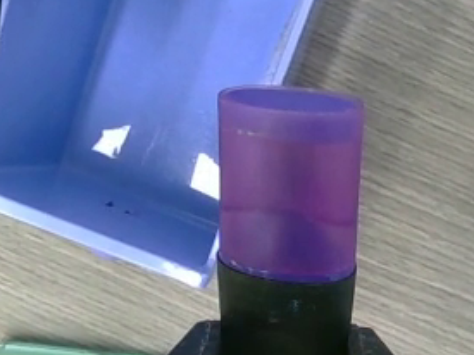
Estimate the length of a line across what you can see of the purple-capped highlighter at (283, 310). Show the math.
True span ~ 2.5 cm
Endpoints: (221, 310), (350, 310)
Apparent span = 350 - 221 = 129 px
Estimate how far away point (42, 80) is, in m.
0.201
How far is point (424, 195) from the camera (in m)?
0.242
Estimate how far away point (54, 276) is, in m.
0.254
